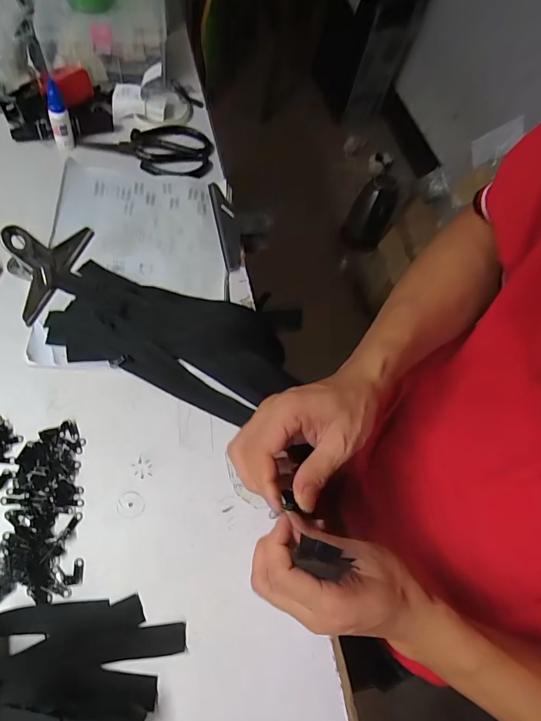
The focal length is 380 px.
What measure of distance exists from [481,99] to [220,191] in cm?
166.0

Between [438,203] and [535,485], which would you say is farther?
[438,203]

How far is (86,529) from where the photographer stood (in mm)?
295

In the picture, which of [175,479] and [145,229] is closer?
[175,479]

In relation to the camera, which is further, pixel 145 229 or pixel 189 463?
pixel 145 229

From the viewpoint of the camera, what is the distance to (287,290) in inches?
85.05

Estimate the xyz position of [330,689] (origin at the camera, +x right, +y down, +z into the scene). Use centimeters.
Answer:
(4.9, 26.8, 26.9)

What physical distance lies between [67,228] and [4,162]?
164mm

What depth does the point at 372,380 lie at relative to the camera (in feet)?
1.063

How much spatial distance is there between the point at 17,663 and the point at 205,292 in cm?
40.6

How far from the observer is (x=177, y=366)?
1.320 feet

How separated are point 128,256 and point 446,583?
49.2 centimetres

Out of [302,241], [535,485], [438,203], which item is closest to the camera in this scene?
[535,485]

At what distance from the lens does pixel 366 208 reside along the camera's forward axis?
1.713 meters

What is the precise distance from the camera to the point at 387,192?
5.496 feet

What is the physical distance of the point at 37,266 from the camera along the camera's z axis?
1.388 feet

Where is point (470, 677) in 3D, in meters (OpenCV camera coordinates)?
(0.139, 0.227, 0.255)

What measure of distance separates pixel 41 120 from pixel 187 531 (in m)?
0.577

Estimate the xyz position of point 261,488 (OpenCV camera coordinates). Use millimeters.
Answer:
(-9, 99, 275)

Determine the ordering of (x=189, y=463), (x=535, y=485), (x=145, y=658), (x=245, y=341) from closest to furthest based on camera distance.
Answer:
1. (x=145, y=658)
2. (x=535, y=485)
3. (x=189, y=463)
4. (x=245, y=341)

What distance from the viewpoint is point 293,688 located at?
26.6cm

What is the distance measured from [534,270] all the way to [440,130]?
5.918ft

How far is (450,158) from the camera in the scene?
6.350ft
